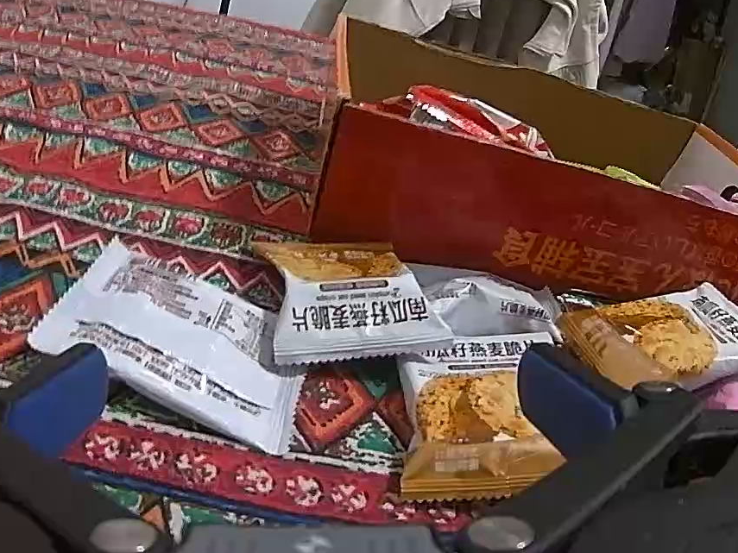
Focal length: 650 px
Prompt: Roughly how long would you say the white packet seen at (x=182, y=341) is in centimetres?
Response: roughly 8 cm

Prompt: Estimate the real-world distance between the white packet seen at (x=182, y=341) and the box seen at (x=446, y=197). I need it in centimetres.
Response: roughly 14 cm

